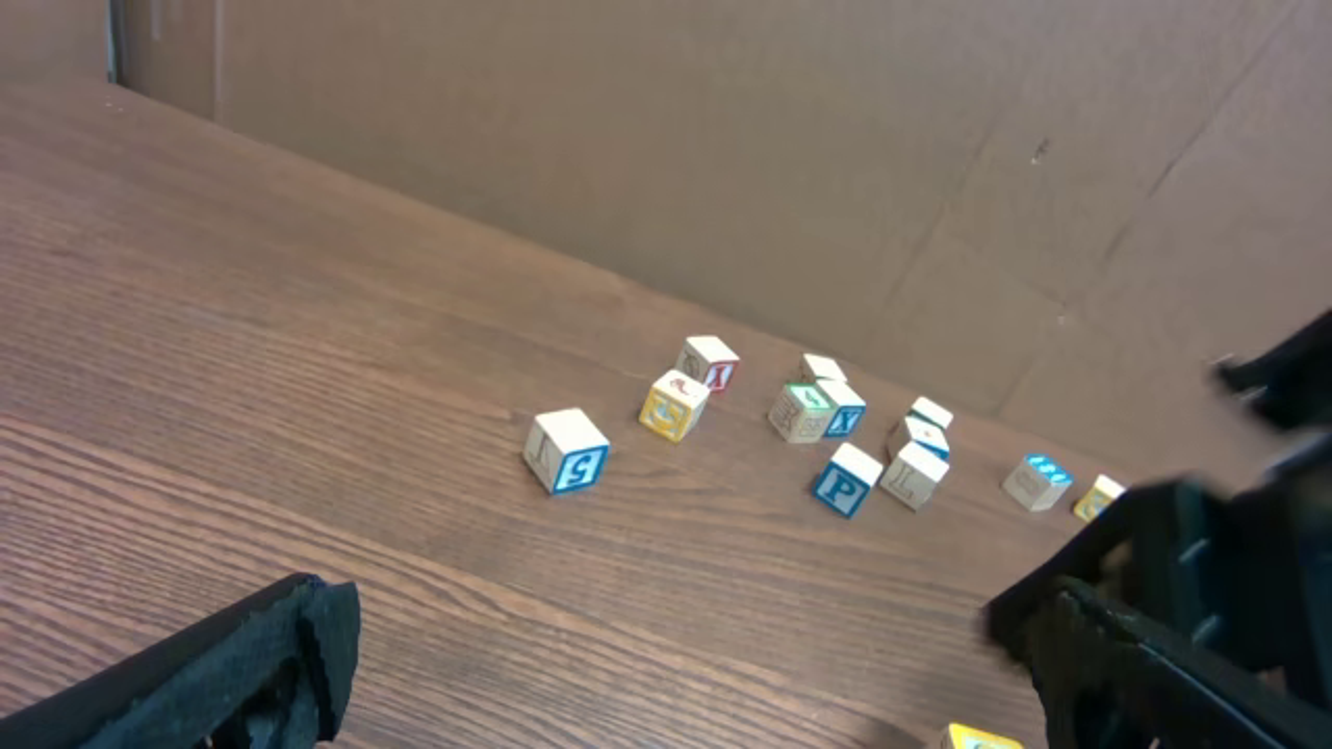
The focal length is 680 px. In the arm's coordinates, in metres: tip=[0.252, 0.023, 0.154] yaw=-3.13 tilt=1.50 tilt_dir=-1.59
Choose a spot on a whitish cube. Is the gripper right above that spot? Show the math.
Whitish cube: at (843, 485)
Spot straight below the gripper: below the picture
Offset right in the picture ≈ 0.172 m
Offset up in the picture ≈ 0.265 m
Picture right, in the arm's axes = (cos(yaw), sin(yaw)) = (cos(-3.13), sin(-3.13)) = (-1.000, -0.012)
Picture up, in the arm's axes = (-sin(yaw), cos(yaw)) = (0.012, -1.000)
Move = offset right × picture right + offset up × picture up = 0.172 × (-1.000, -0.012) + 0.265 × (0.012, -1.000) = (-0.169, -0.267) m
New position = tip + move = (0.252, 0.023) + (-0.169, -0.267) = (0.083, -0.244) m
Distance to move = √((-0.169)² + (-0.267)²) = 0.316 m
Lined up (within 0.02 m)? 0.316 ≥ 0.02, so no
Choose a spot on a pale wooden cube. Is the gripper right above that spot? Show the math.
Pale wooden cube: at (567, 450)
Spot straight below the gripper: below the picture
Offset right in the picture ≈ -0.003 m
Offset up in the picture ≈ 0.209 m
Picture right, in the arm's axes = (cos(yaw), sin(yaw)) = (cos(-3.13), sin(-3.13)) = (-1.000, -0.012)
Picture up, in the arm's axes = (-sin(yaw), cos(yaw)) = (0.012, -1.000)
Move = offset right × picture right + offset up × picture up = -0.003 × (-1.000, -0.012) + 0.209 × (0.012, -1.000) = (0.006, -0.209) m
New position = tip + move = (0.252, 0.023) + (0.006, -0.209) = (0.258, -0.186) m
Distance to move = √(0.006² + (-0.209)²) = 0.209 m
Lined up (within 0.02 m)? 0.209 ≥ 0.02, so no
